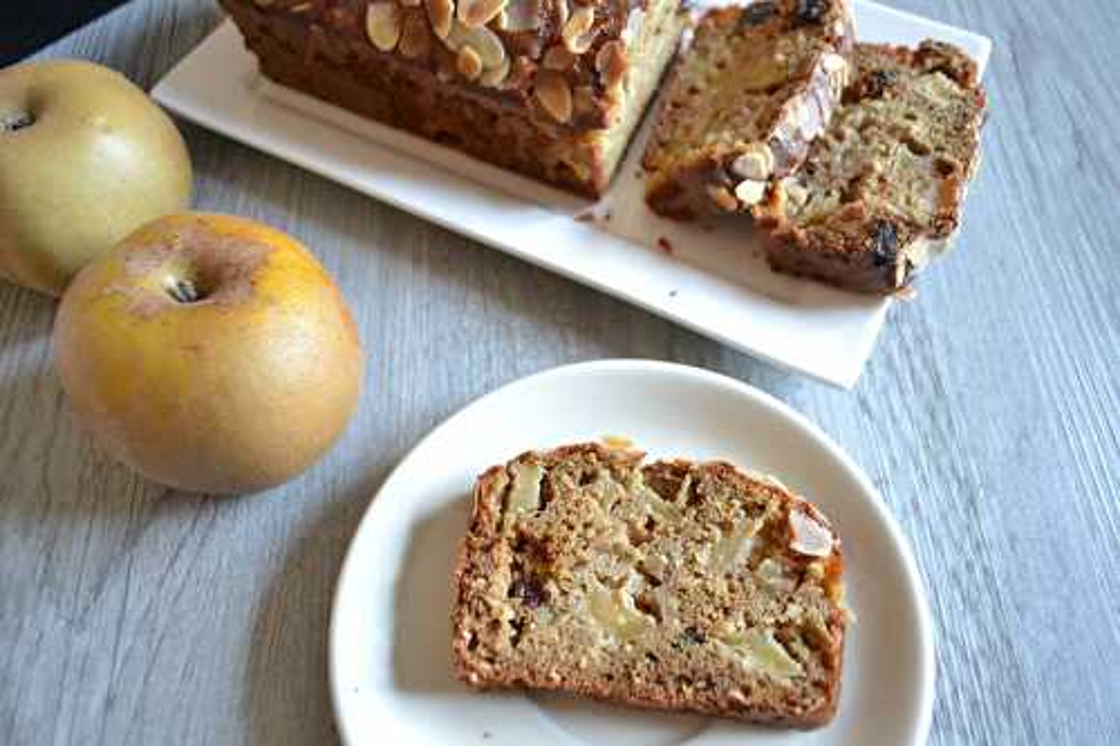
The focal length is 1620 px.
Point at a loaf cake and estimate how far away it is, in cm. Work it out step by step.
Location: (650, 588)
Opposite edges: (462, 552), (843, 623)
Span in pixels = √((843 - 462)² + (623 - 552)²) = 388 px
Actual span ≈ 9.5 cm
Distance from the camera = focal length · actual span / span in pixels = 1620 · 9.5 / 388 = 39.7 cm
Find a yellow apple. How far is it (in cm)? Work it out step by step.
Location: (209, 355)
Opposite edges: (59, 308), (357, 399)
Span in pixels = √((357 - 59)² + (399 - 308)²) = 312 px
Actual span ≈ 7.8 cm
Distance from the camera = focal length · actual span / span in pixels = 1620 · 7.8 / 312 = 40.5 cm
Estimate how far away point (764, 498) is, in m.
0.407
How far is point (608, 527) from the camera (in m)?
0.406
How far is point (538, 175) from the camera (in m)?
0.483
